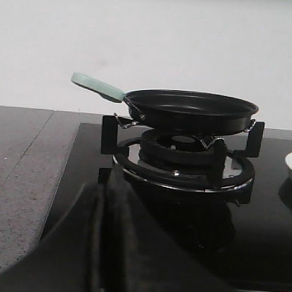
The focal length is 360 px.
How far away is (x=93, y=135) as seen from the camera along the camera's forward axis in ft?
1.940

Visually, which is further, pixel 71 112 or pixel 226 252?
pixel 71 112

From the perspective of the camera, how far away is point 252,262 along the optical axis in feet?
0.996

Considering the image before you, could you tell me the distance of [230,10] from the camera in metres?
0.698

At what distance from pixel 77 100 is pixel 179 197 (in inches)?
15.73

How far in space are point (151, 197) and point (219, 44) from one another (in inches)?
17.03

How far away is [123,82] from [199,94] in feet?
0.743

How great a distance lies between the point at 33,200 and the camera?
35.9 centimetres

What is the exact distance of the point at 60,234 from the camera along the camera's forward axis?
0.281 feet

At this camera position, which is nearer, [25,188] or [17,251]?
[17,251]

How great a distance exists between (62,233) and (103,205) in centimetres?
3.1

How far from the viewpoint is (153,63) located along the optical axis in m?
0.717

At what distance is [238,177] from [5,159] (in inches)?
11.33

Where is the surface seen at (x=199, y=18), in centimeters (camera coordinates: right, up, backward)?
(10.1, 24.1, -69.7)

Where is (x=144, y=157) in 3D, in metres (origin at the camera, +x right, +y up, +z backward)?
(-0.002, -0.014, -0.459)

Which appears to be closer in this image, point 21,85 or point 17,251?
point 17,251

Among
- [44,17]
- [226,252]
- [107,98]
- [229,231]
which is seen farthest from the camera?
[44,17]

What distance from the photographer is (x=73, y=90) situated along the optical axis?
72.1 cm

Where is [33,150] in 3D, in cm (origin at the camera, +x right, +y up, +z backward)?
(-15.7, -0.6, -49.9)

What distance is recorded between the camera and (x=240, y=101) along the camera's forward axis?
1.631ft

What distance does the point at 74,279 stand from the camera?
0.064 metres

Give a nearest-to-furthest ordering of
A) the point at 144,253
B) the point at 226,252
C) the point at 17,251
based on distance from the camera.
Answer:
the point at 144,253 < the point at 17,251 < the point at 226,252

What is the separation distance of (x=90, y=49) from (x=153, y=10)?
0.458 feet
